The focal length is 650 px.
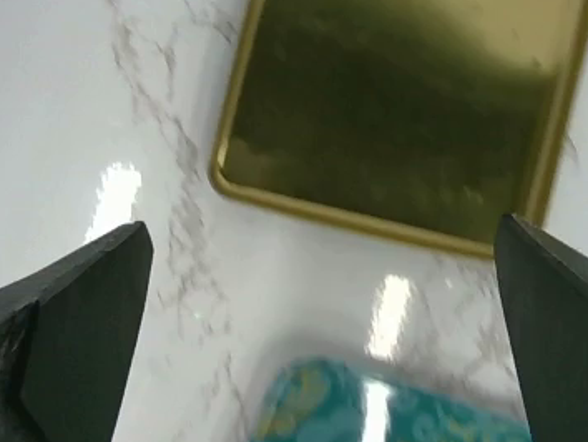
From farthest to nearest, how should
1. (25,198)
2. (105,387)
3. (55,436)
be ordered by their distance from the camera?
(25,198)
(105,387)
(55,436)

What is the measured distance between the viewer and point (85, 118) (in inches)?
12.45

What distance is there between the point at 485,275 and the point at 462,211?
37mm

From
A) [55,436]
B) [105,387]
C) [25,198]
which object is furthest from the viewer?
[25,198]

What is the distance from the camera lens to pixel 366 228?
1.087 feet

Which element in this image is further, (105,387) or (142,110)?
(142,110)

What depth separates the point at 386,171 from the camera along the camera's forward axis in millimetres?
331

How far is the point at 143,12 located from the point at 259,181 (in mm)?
101

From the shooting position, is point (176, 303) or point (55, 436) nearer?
point (55, 436)

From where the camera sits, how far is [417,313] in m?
0.34

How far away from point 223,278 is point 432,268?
0.11 meters

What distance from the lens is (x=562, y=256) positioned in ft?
0.38

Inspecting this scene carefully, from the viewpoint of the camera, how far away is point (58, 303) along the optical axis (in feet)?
0.34

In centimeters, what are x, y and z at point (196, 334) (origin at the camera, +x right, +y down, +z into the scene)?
(-4.8, 5.6, 33.4)

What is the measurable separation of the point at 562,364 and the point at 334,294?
0.23 metres

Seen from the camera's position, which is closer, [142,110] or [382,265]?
[142,110]

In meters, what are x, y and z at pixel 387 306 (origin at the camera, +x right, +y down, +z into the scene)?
(0.049, 0.044, 0.342)

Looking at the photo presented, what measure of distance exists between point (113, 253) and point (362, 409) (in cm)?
24.4

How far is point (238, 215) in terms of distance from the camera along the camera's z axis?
32.9 centimetres

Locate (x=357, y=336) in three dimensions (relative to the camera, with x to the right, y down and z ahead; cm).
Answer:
(3.3, 5.9, 34.2)

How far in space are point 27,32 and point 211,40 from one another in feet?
0.29

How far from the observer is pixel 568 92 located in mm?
335

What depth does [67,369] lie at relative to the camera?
106mm
